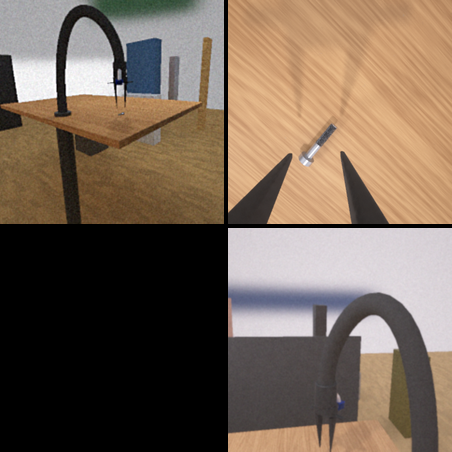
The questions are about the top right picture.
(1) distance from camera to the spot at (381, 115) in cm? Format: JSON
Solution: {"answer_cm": 16.3}
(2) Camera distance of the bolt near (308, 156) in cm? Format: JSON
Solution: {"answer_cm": 15.2}
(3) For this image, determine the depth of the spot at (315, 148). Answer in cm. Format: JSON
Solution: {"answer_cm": 15.1}
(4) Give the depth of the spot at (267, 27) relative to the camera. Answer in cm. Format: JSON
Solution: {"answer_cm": 14.1}
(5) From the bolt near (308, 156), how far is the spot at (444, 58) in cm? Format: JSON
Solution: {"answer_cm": 15.9}
